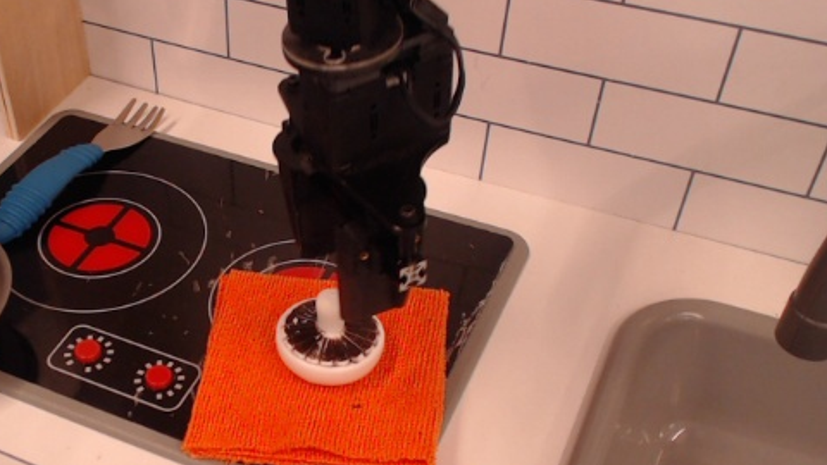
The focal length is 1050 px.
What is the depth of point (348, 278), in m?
0.376
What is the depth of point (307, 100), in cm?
36.2
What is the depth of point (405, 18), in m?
0.348
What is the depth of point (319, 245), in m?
0.430
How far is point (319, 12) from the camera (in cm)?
32.8
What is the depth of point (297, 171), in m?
0.401
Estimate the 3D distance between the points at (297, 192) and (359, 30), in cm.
9.3
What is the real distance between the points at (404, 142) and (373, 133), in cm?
1.4
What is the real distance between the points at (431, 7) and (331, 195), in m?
0.078
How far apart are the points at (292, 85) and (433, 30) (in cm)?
7.8
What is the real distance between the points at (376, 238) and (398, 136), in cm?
3.7
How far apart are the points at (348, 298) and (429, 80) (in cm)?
8.4
